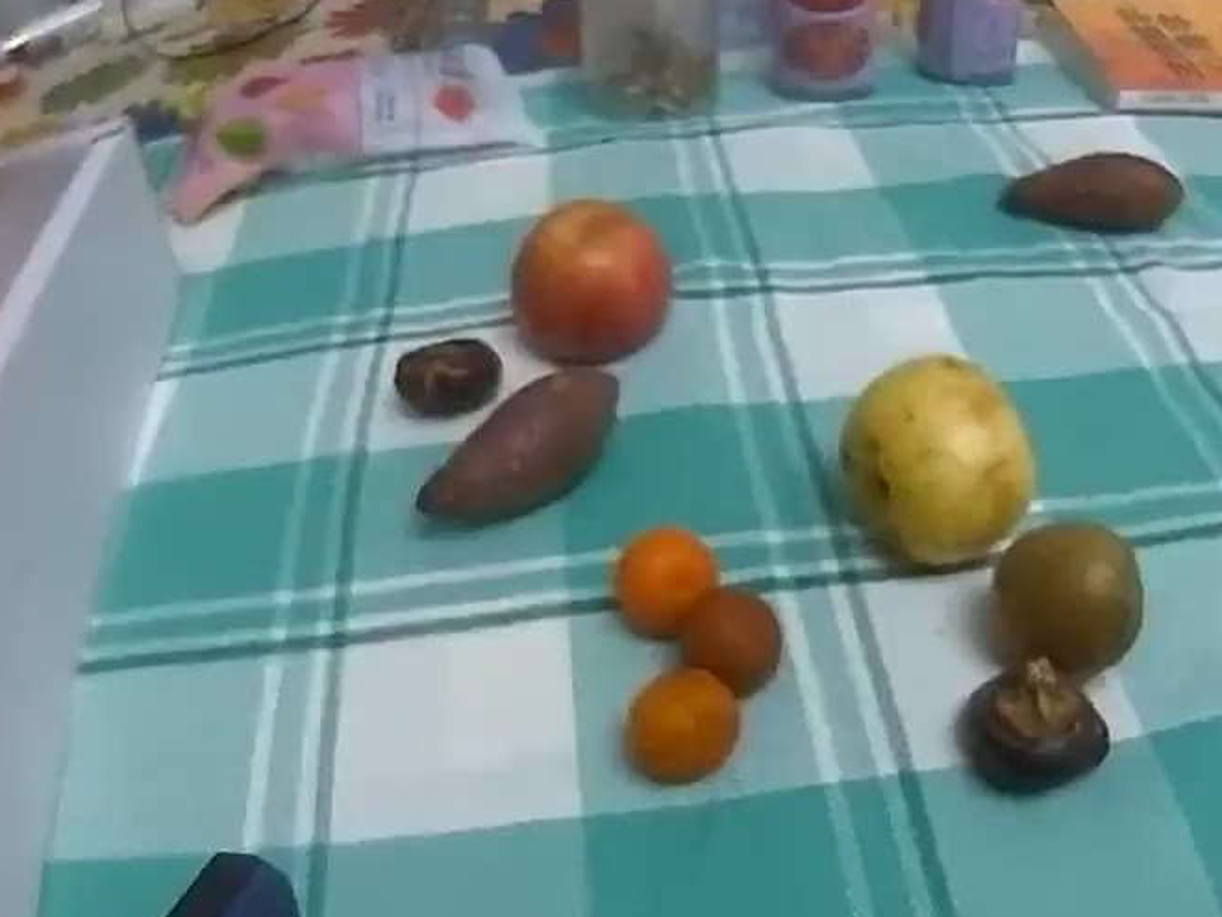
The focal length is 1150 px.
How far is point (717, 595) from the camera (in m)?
0.34
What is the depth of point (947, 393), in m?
0.35
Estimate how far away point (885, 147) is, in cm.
61.0
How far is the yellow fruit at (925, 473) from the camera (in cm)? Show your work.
Real size ≈ 6.1 cm
Opposite edges: (872, 531), (1000, 392)
Size in the image = √((1000 − 872)² + (531 − 392)²) = 189 px
Depth = focal length × real size / size in the image = 1150 × 6.1 / 189 = 37.1 cm
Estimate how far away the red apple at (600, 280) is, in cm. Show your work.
Real size ≈ 6.5 cm
Opposite edges: (511, 280), (671, 280)
Size in the image = 671 − 511 = 160 px
Depth = focal length × real size / size in the image = 1150 × 6.5 / 160 = 46.7 cm
